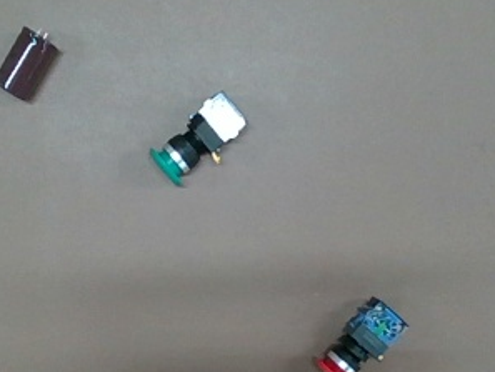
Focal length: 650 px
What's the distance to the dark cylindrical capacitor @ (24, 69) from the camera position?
20.2 inches

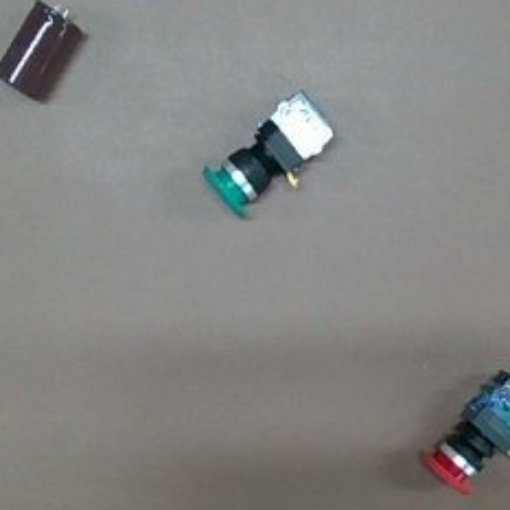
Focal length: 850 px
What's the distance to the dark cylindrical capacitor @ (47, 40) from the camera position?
19.6 inches

